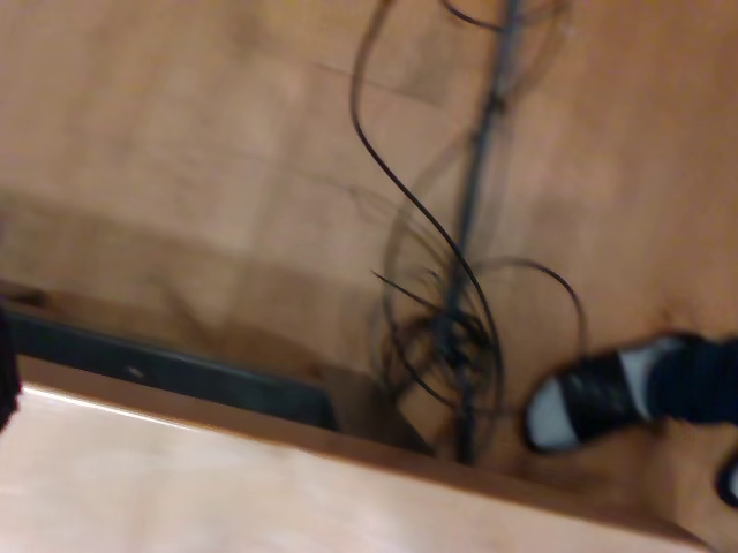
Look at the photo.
depth of the spot at pixel column 481, row 22
=> 60.9 centimeters.
The spot at pixel column 113, row 307 is how far from the spot at pixel column 286, row 294?
=> 13.5 centimeters.
which one closer to camera, the spot at pixel column 489, row 510 or the spot at pixel column 617, row 139?
=> The spot at pixel column 489, row 510.
how far apart the spot at pixel column 617, row 139 and the spot at pixel column 407, row 40
=> 20.2 centimeters.
Please compute the straight-line distance between the spot at pixel column 481, row 22 and the spot at pixel column 539, row 46.
=> 5.4 centimeters.
Depth of the spot at pixel column 286, row 294 from the viewer?
=> 57.5 centimeters.
I want to know how far the spot at pixel column 407, row 40 is from the camera.
=> 59.7 centimeters.
